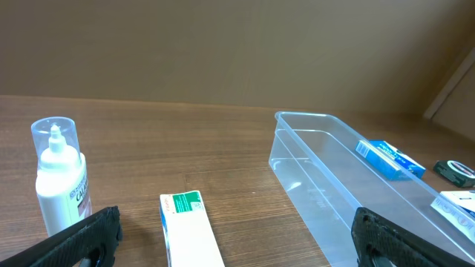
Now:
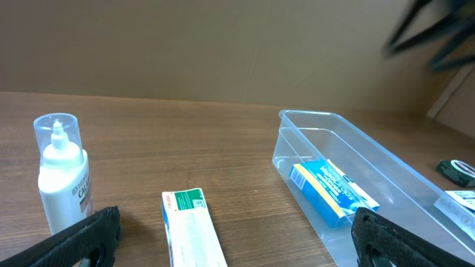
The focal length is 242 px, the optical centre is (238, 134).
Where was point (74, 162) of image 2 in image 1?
[72, 166]
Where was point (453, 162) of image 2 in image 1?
[449, 162]
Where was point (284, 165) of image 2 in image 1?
[280, 166]
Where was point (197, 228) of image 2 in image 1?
[195, 230]
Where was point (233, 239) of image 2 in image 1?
[230, 241]
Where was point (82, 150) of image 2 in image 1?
[79, 154]
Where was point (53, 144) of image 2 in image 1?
[50, 148]
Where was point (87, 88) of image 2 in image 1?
[85, 91]
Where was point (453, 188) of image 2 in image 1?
[449, 189]
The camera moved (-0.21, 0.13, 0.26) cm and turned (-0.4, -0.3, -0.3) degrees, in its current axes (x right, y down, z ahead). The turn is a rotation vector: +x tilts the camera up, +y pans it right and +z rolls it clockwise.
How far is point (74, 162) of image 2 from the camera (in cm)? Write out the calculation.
Same point in image 1: (72, 166)
Lens distortion: small
Corrected for the turn = (72, 166) rotated by (0.4, 0.3, 0.3) degrees = (74, 163)
Disparity in y = 163 - 162 = 1 px, too small to triangulate
Estimated depth ~ 20.1 cm
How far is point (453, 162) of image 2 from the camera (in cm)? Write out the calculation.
Same point in image 1: (449, 162)
Lens distortion: small
Corrected for the turn = (449, 162) rotated by (0.4, 0.3, 0.3) degrees = (451, 162)
Disparity in x = 451 - 453 = -2 px, too small to triangulate
Estimated depth ~ 53.5 cm
